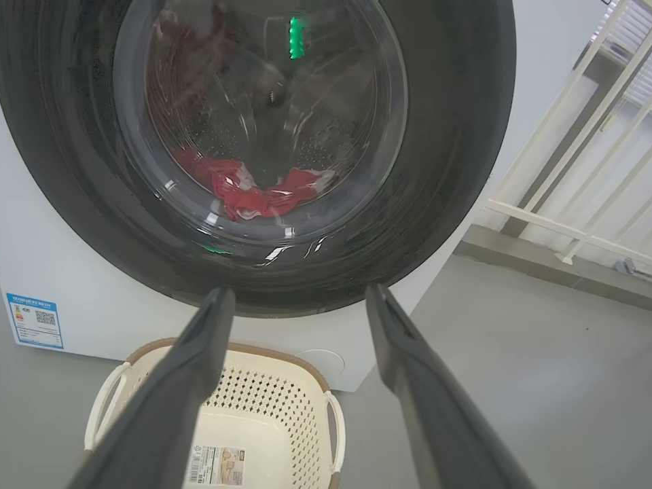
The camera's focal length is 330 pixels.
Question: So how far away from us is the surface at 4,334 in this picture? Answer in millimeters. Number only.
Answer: 462

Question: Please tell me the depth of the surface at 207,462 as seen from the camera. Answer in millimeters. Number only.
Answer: 444

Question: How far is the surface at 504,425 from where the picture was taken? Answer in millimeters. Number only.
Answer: 745

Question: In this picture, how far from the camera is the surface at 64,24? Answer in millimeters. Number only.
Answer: 266

